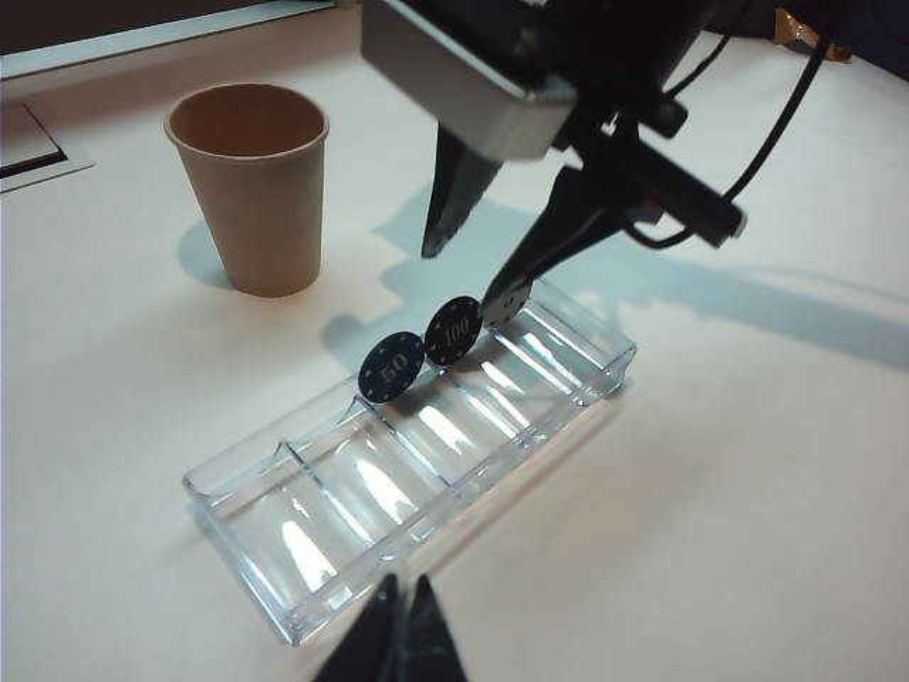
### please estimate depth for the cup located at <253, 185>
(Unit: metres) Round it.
0.29 m.

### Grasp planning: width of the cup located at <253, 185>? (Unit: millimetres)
65 mm.

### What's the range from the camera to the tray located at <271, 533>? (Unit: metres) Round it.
0.26 m.

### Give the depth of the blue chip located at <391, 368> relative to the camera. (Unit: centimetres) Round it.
30 cm.

